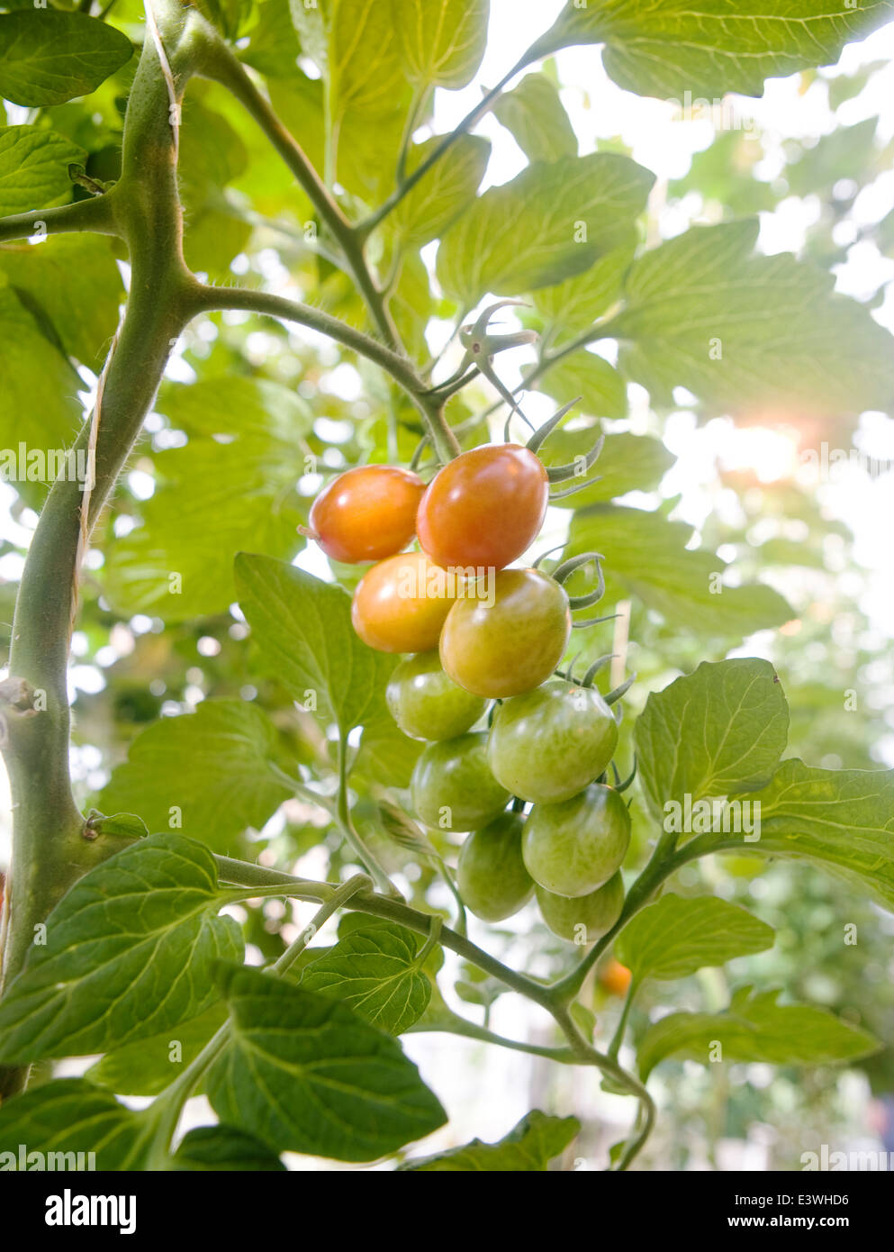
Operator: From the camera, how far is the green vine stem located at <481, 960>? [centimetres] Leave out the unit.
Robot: 32.3
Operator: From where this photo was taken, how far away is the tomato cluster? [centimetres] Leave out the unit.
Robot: 28.1
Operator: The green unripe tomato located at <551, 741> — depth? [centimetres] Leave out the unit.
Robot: 28.3
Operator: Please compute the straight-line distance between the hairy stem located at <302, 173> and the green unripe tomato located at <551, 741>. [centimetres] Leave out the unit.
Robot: 18.9
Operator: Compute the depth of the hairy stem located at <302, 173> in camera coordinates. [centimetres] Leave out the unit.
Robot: 34.3
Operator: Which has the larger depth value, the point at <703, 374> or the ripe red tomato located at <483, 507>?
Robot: point at <703, 374>
